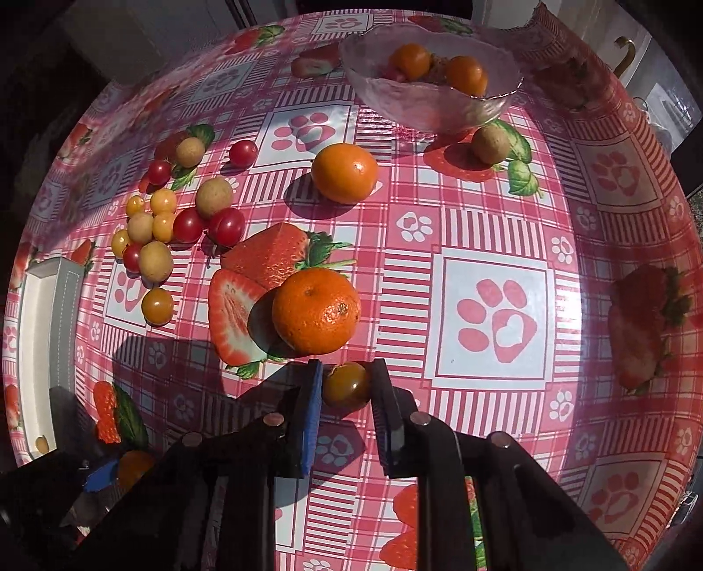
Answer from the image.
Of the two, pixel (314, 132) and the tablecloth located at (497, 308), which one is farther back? Pixel (314, 132), by depth.
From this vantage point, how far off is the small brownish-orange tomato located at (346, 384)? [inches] Estimated at 4.1in.
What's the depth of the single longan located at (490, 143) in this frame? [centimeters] That's 12.6cm.
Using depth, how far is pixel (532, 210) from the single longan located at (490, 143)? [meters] Roughly 0.049m in a straight line.
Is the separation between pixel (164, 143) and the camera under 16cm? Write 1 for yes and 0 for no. 0
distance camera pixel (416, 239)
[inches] I'd say 5.5in.
